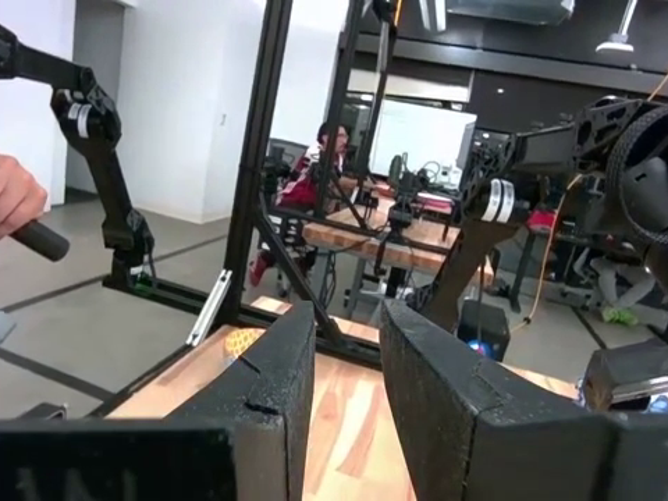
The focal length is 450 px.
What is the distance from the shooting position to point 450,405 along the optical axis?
70 millimetres

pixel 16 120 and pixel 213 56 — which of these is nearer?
pixel 16 120

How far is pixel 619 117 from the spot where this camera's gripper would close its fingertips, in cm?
29.2

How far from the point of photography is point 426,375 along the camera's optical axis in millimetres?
78

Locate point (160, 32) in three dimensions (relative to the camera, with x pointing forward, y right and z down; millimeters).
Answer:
(4325, -1703, -2139)

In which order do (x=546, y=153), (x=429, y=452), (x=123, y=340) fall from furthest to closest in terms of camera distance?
1. (x=123, y=340)
2. (x=546, y=153)
3. (x=429, y=452)

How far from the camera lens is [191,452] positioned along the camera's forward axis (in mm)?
34

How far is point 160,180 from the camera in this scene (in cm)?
459.6

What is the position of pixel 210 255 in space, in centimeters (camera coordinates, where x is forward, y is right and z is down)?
(380.0, -105.0, 4.1)

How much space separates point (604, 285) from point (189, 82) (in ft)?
14.716

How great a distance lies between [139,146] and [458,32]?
134.37 inches

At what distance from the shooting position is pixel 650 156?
28.7 cm

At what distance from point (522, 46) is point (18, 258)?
15.221 feet

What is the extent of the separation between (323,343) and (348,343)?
0.047 meters

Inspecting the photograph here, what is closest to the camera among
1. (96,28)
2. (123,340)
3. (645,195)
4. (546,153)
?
(645,195)

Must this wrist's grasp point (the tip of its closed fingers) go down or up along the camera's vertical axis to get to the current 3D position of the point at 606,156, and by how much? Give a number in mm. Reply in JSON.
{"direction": "up", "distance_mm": 83}

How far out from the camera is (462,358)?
0.077 m

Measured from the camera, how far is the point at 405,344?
3.45 inches

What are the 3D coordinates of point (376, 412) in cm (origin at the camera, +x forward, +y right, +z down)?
(67.7, 6.2, 24.2)

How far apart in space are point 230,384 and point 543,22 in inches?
201.45

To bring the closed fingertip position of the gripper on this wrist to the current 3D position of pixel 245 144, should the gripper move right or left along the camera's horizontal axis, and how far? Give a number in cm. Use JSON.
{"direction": "left", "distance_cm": 15.8}

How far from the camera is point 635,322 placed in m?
4.353

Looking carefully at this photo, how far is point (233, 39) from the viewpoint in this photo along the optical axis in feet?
14.047

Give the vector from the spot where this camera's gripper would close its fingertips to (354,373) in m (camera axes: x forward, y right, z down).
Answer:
(0.665, 0.028, 0.192)

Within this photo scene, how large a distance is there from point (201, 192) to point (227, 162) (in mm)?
438

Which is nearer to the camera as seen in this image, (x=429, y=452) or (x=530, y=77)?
(x=429, y=452)

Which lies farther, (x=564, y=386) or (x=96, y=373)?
(x=96, y=373)
